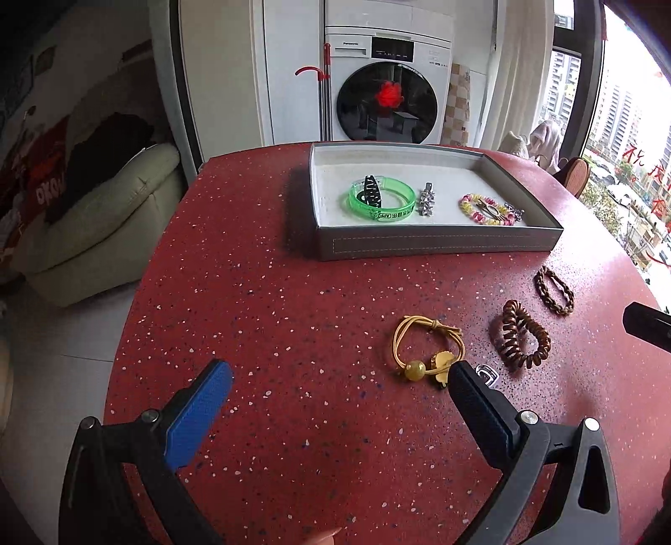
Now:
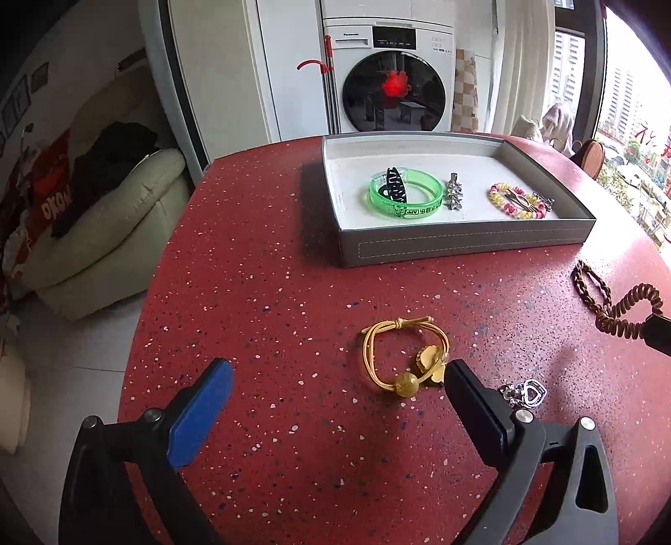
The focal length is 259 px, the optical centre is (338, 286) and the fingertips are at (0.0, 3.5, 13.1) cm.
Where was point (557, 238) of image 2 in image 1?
[523, 245]
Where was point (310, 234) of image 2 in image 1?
[293, 231]
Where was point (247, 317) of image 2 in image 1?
[233, 299]
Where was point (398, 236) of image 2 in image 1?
[367, 234]
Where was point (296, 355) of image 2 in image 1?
[273, 331]
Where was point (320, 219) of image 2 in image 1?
[303, 218]
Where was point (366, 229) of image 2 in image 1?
[340, 227]
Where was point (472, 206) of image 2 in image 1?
[443, 213]
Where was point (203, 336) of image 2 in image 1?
[192, 314]
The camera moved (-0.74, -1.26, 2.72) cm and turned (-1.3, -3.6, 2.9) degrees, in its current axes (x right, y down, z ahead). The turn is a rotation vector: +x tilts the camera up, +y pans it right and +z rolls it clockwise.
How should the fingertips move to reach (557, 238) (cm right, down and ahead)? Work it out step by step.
In image 1: (523, 245)
Lens distortion: too large to triangulate
Depth ≈ 18.9 cm
Right of the camera ≈ 22.3 cm
Down from the camera ≈ -4.9 cm
Offset = (right, down, depth) - fingertips = (22.3, -4.9, 18.9) - (0.0, 3.5, 13.1) = (22.3, -8.4, 5.8) cm
Between the fingers? no
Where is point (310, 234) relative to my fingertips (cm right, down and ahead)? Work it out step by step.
In image 1: (293, 231)
Lens distortion: small
Corrected for the turn = (293, 231) rotated by (1.3, 3.6, -2.9) degrees = (307, 227)
Disparity in y = 227 - 234 = -7 px, too small to triangulate
Depth ≈ 22.8 cm
Right of the camera = (x - centre x) * depth / focal length = (310 - 338) * 22.8 / 259 = -2.5 cm
Down from the camera = (y - centre y) * depth / focal length = (234 - 286) * 22.8 / 259 = -4.6 cm
Offset = (right, down, depth) - fingertips = (-2.5, -4.6, 22.8) - (0.0, 3.5, 13.1) = (-2.5, -8.1, 9.7) cm
Between the fingers? no
